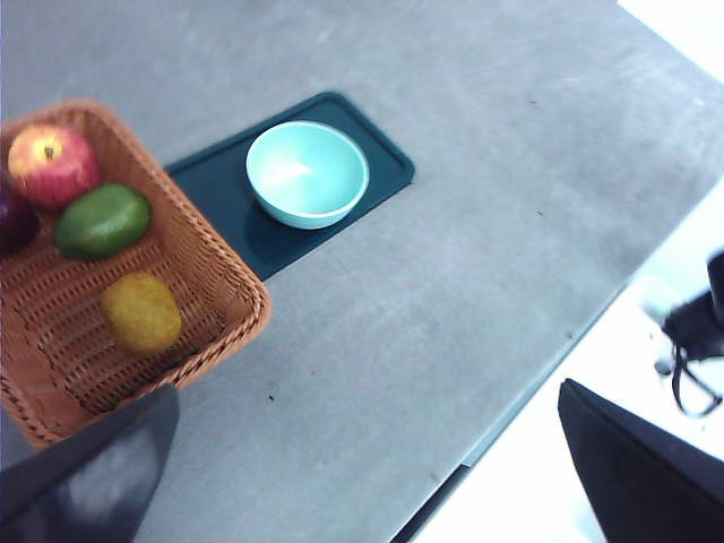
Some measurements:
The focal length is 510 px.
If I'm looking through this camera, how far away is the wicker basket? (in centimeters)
~41.9 cm.
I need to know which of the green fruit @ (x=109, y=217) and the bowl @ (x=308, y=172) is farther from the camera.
The bowl.
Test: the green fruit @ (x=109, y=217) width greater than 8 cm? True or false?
False.
